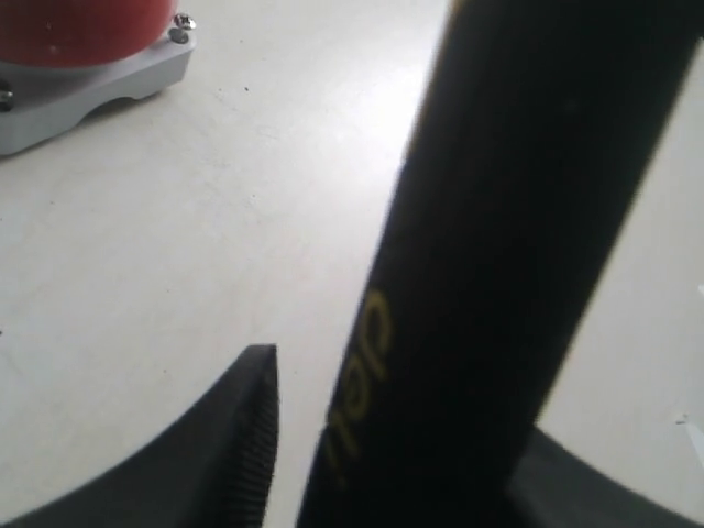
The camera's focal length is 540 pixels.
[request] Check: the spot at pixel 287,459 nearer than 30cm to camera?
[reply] Yes
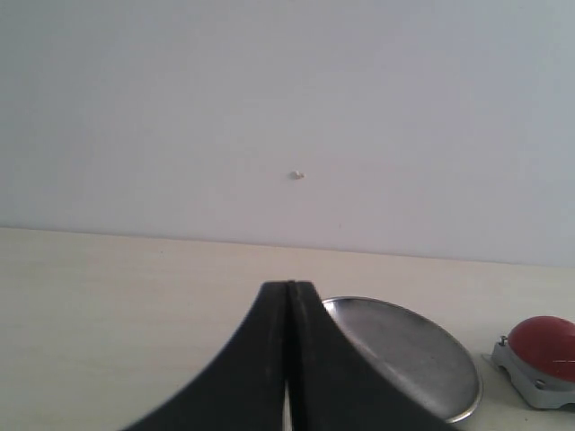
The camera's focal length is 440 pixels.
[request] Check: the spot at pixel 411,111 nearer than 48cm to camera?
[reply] No
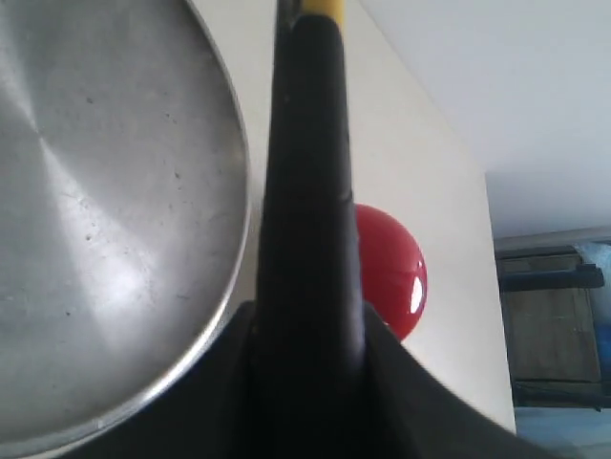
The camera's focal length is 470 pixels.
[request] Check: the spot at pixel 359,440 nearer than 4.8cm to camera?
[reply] No
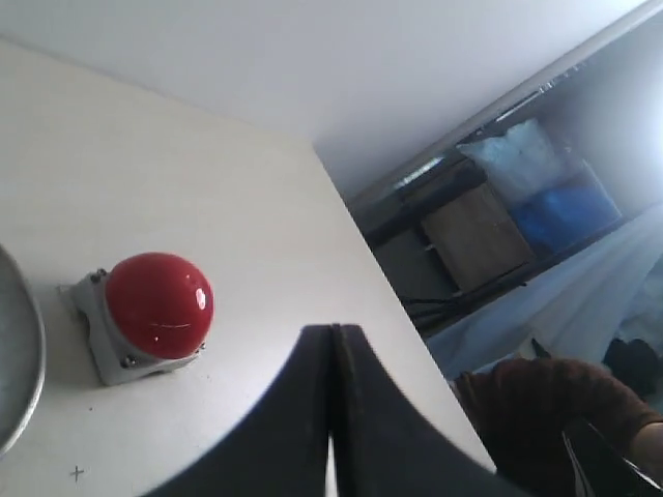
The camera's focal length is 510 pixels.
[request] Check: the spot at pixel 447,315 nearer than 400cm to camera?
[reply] Yes
